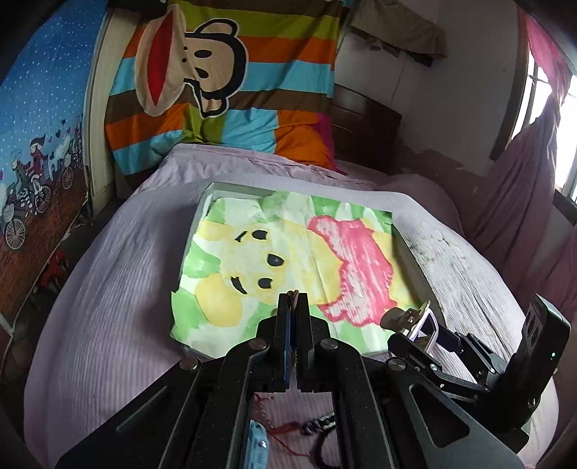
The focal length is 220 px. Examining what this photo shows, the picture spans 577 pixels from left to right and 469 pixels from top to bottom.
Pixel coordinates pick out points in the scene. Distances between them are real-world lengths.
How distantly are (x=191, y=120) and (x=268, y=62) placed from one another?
1.907 ft

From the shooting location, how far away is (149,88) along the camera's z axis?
2.316 ft

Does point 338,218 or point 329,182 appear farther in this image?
point 329,182

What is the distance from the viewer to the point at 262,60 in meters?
0.95

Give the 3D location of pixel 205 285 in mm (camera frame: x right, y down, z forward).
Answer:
(-87, 43, 214)

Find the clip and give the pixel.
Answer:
(411,319)

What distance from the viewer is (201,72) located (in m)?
0.85

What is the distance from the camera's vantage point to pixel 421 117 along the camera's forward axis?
1.26 metres

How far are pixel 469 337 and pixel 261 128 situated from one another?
3.713 feet

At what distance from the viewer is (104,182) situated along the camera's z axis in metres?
0.87

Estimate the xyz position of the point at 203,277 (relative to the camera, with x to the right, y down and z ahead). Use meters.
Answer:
(-0.091, 0.036, 0.218)

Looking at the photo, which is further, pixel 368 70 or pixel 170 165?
pixel 368 70

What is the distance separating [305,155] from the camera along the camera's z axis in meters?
1.07

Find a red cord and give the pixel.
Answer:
(290, 426)

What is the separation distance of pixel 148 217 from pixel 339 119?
4.763ft

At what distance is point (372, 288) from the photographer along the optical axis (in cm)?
30.8

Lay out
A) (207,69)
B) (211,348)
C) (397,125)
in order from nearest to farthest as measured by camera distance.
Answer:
(211,348)
(207,69)
(397,125)

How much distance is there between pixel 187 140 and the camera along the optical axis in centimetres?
89.6

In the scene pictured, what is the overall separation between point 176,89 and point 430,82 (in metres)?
1.75
